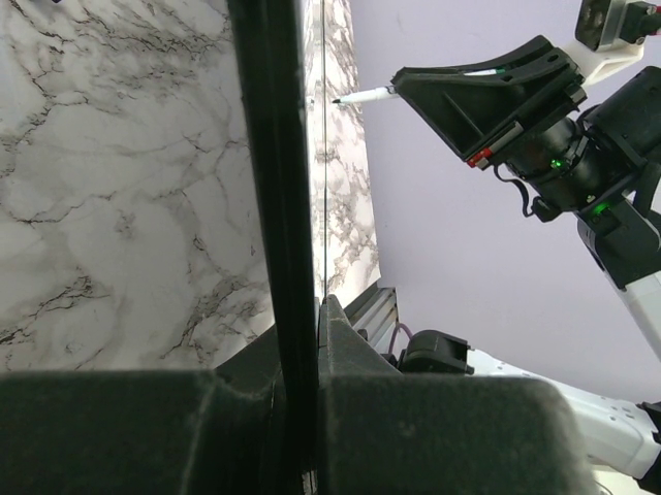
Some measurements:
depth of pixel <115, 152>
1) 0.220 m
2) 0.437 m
1)

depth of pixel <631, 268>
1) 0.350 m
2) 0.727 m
1)

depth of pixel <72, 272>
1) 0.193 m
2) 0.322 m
1)

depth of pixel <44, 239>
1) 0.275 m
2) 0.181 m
2)

